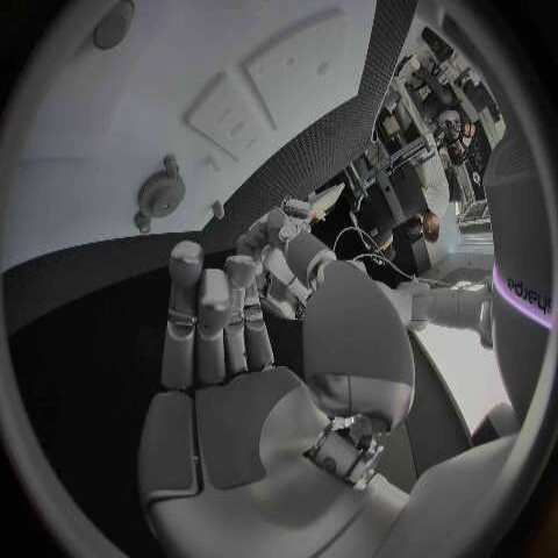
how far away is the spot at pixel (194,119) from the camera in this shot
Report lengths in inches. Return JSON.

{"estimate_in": 4}

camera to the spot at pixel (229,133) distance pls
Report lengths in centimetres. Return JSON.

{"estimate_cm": 15}

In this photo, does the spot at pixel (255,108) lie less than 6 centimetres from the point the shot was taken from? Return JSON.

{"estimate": false}

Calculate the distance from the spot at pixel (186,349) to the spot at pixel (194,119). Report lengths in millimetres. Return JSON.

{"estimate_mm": 154}

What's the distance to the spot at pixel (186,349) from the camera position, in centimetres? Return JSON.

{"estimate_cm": 8}

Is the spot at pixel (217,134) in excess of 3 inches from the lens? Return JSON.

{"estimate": true}

